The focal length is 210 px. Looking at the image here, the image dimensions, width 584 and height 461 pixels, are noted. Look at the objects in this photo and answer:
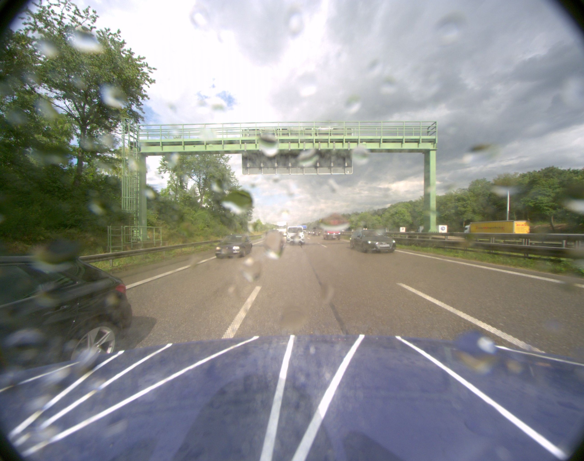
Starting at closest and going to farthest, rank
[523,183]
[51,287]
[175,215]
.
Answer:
[51,287] < [175,215] < [523,183]

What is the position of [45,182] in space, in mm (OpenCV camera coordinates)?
(-14437, -2927, 11969)

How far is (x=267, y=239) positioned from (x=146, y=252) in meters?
20.3

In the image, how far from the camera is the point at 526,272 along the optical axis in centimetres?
673

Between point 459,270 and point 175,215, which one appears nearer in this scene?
point 459,270

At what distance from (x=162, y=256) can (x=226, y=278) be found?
8.76m

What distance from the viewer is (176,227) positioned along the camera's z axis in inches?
886

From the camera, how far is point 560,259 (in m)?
6.27

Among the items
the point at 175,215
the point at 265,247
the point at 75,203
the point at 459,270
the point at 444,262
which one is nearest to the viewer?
the point at 459,270

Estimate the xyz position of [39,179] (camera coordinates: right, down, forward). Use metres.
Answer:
(-14.74, -3.06, 11.92)

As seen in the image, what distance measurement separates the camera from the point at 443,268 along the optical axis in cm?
796

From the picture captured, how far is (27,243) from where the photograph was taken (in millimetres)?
9781

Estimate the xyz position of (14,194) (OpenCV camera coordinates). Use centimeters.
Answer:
(-1447, -201, 1067)

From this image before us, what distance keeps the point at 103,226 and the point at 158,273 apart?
913cm

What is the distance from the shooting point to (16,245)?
9164mm

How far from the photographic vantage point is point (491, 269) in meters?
7.74

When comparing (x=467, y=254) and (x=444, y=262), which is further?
(x=467, y=254)

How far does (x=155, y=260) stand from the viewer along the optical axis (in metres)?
12.2

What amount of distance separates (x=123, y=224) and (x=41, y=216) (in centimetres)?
527

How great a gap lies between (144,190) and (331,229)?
2353cm

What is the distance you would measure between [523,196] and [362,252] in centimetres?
7057

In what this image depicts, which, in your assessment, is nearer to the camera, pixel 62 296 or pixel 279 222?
pixel 62 296

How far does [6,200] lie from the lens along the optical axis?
394 inches
